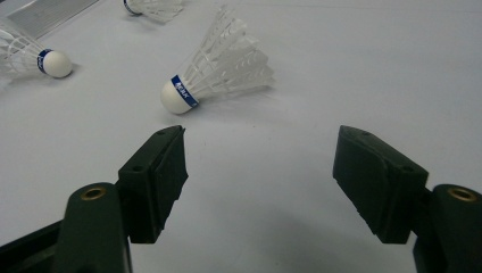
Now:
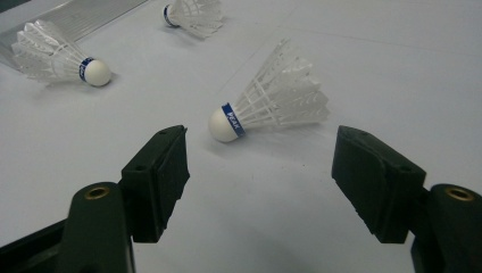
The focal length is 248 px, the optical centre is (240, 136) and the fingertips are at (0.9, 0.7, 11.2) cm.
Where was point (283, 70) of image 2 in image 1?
[222, 33]
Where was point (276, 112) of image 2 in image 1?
[222, 76]
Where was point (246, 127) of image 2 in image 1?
[197, 97]
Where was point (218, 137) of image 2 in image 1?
[172, 109]
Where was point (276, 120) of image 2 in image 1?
[224, 85]
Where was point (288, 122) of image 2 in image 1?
[236, 87]
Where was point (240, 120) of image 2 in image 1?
[189, 89]
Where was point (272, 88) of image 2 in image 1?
[213, 52]
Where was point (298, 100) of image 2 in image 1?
[239, 61]
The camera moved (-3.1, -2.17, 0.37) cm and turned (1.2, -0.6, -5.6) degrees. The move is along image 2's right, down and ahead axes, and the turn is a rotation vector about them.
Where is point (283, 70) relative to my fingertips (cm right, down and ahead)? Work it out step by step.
Same point in image 1: (222, 33)
Lens distortion: small
Without the rotation = (222, 33) rotated by (-1.2, 0.6, 5.6) degrees = (235, 38)
Parallax in x = 235 - 283 = -48 px
Pixels from centre = 235 - 240 = -5 px
Depth = (focal length * move right - pixels from centre * move ahead) / parallax = (248 * (-3.1) - (-5) * 0.37) / (-48) = (-768.8 - (-1.85)) / (-48) = -766.95 / (-48) = 16.0 cm
Right of the camera = (x - centre x) * depth / focal length = (283 - 240) * 16.0 / 248 = 2.8 cm
Down from the camera = (y - centre y) * depth / focal length = (70 - 136) * 16.0 / 248 = -4.3 cm
From the fingertips = (right, down, depth) - fingertips = (2.8, -4.3, 16.0) - (0.9, 0.7, 11.2) = (1.9, -5.0, 4.8) cm
If I closed now, would that point be between the fingertips? no
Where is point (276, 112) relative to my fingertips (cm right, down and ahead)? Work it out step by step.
Same point in image 1: (222, 76)
Lens distortion: small
Without the rotation = (222, 76) rotated by (-1.2, 0.6, 5.6) degrees = (230, 80)
Parallax in x = 230 - 276 = -46 px
Pixels from centre = 230 - 240 = -10 px
Depth = (focal length * move right - pixels from centre * move ahead) / parallax = (248 * (-3.1) - (-10) * 0.37) / (-46) = (-768.8 - (-3.7)) / (-46) = -765.1 / (-46) = 16.6 cm
Right of the camera = (x - centre x) * depth / focal length = (276 - 240) * 16.6 / 248 = 2.4 cm
Down from the camera = (y - centre y) * depth / focal length = (112 - 136) * 16.6 / 248 = -1.6 cm
From the fingertips = (right, down, depth) - fingertips = (2.4, -1.6, 16.6) - (0.9, 0.7, 11.2) = (1.5, -2.3, 5.4) cm
If I closed now, would that point be between the fingertips? no
